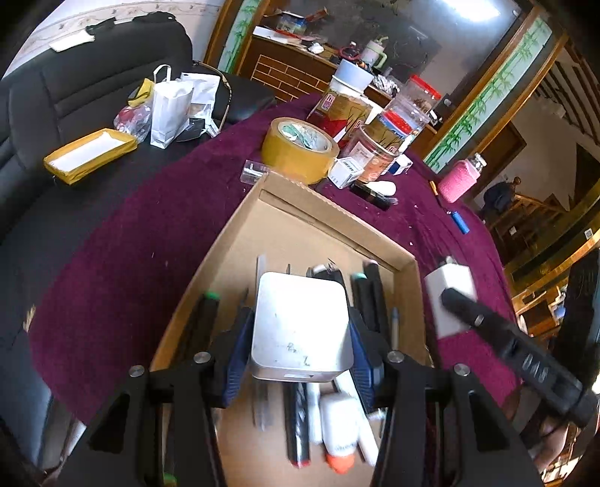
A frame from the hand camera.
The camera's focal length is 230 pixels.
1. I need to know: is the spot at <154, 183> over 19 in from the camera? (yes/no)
no
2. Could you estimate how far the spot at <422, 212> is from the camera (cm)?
45.6 cm
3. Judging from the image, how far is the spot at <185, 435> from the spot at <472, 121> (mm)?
1680 mm
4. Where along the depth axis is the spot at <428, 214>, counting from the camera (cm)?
47.2 cm
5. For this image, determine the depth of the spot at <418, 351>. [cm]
19.3 cm
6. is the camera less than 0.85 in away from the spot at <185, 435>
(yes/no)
no
